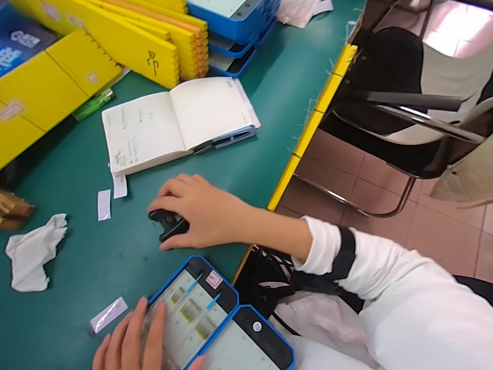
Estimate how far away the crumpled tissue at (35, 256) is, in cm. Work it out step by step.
Edges: (54, 214), (27, 292)
Physical size ≈ 11.5 cm
Apparent size = √((54 − 27)² + (292 − 214)²) = 83 px
Focal length ≈ 220 px
Distance = focal length × physical size ÷ apparent size = 220 × 11.5 ÷ 83 = 30.5 cm
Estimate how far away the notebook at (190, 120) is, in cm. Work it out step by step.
Edges: (107, 146), (251, 104)
Physical size ≈ 25.0 cm
Apparent size = √((251 − 107)² + (146 − 104)²) = 150 px
Distance = focal length × physical size ÷ apparent size = 220 × 25.0 ÷ 150 = 36.7 cm
